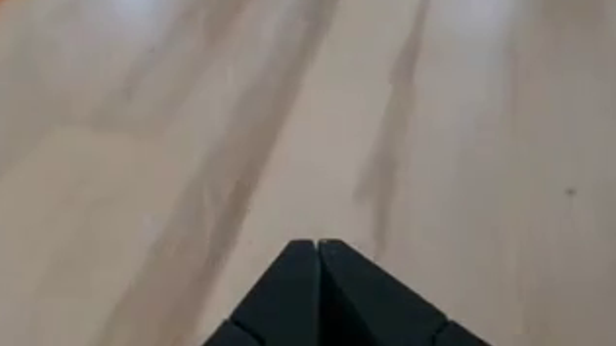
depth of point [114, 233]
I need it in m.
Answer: ~0.209m
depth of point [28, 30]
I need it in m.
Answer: ~0.301m
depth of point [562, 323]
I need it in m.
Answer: ~0.200m
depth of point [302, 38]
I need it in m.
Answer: ~0.313m
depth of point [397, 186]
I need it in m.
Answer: ~0.239m
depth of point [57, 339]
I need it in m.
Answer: ~0.178m
